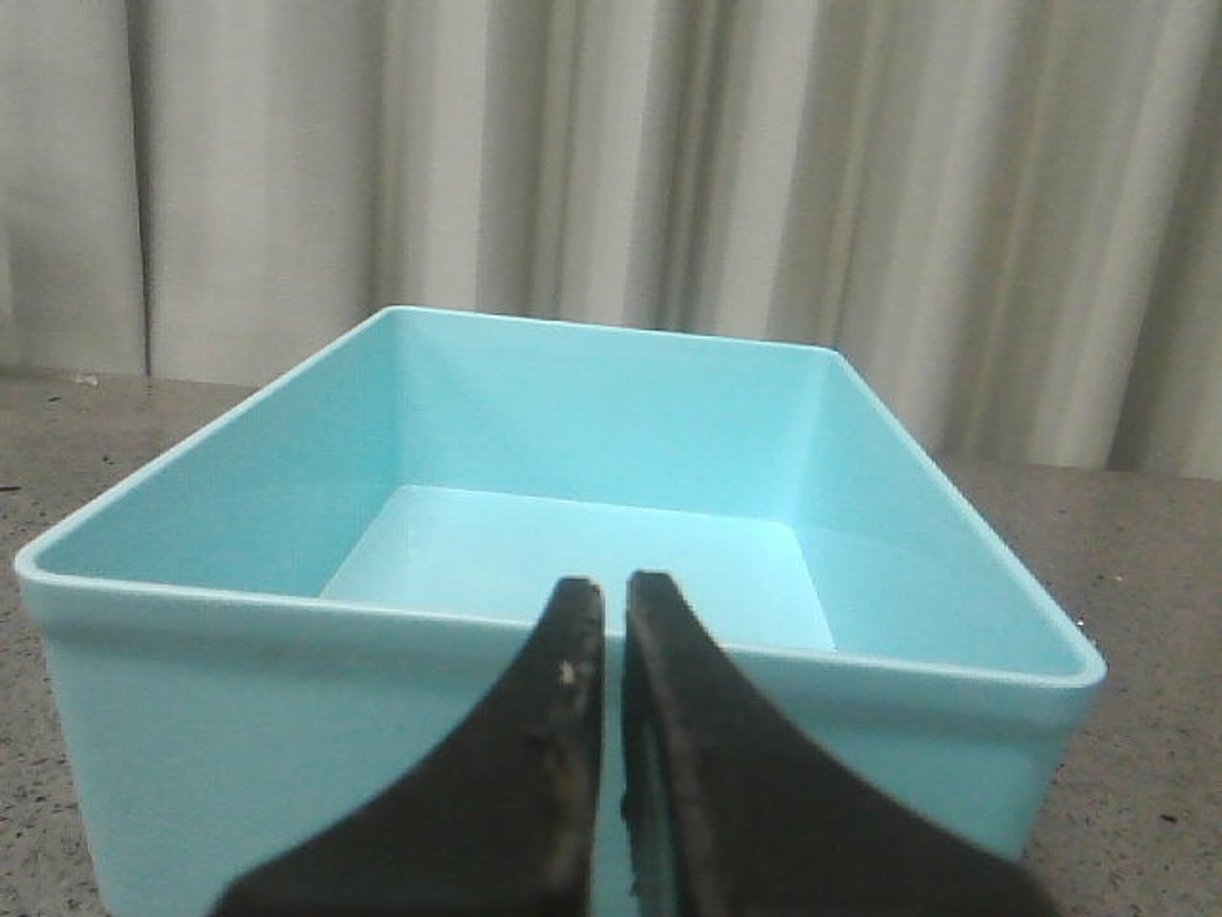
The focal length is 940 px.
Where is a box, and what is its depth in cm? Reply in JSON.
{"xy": [277, 610], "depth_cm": 20.0}
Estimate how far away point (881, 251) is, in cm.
67.1
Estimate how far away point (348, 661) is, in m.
0.204
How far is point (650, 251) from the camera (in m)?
0.659
